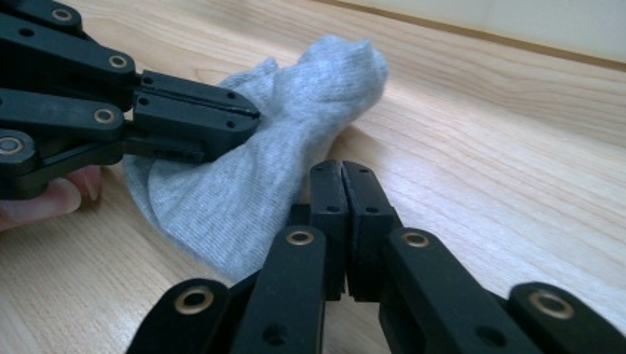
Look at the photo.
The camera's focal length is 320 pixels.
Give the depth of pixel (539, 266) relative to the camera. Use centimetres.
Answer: roughly 9.7 centimetres
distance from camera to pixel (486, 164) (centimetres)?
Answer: roughly 11.7 centimetres
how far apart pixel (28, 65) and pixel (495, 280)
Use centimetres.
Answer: roughly 15.4 centimetres
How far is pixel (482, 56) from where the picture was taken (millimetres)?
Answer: roughly 146 millimetres
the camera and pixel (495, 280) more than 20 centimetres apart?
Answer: no
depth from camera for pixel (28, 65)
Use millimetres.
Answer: roughly 95 millimetres
